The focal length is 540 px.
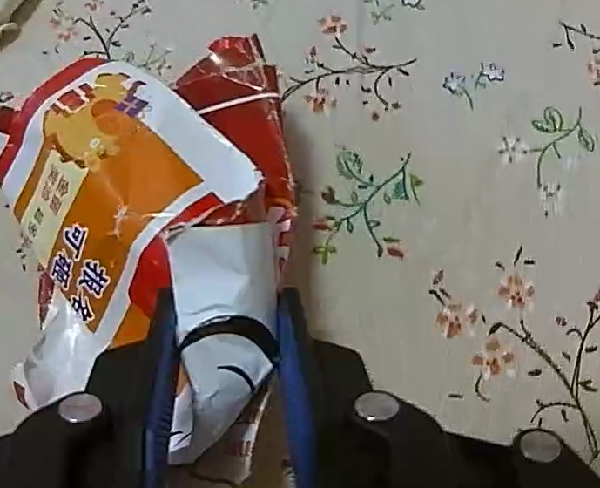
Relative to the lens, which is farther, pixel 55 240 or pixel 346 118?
pixel 346 118

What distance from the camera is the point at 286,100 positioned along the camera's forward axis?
0.179m

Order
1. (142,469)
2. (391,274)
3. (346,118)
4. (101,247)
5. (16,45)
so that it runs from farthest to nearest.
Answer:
(16,45) → (346,118) → (391,274) → (101,247) → (142,469)

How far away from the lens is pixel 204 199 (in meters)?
0.122

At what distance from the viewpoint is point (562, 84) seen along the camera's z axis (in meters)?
0.162

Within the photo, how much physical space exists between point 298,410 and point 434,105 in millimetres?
119

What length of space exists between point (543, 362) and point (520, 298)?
1.9 centimetres

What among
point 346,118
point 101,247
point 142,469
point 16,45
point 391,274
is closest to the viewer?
point 142,469

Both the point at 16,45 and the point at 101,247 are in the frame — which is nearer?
the point at 101,247

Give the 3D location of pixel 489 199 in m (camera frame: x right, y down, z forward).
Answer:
(0.057, -0.012, 0.153)

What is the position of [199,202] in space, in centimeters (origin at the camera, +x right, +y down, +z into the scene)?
(-2.3, -1.0, 12.2)

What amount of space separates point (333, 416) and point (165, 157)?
7.8 centimetres

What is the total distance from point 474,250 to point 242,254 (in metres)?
0.072

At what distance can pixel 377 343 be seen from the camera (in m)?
0.143

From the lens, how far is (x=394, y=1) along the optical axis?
7.42 inches

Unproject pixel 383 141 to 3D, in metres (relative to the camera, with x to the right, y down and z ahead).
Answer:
(0.027, -0.032, 0.166)

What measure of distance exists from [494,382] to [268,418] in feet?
0.199

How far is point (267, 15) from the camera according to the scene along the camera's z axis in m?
0.196

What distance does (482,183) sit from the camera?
0.155m

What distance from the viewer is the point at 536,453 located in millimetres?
71

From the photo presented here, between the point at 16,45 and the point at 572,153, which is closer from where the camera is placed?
the point at 572,153

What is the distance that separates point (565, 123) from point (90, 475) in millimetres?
163

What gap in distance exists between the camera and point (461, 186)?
15.6cm
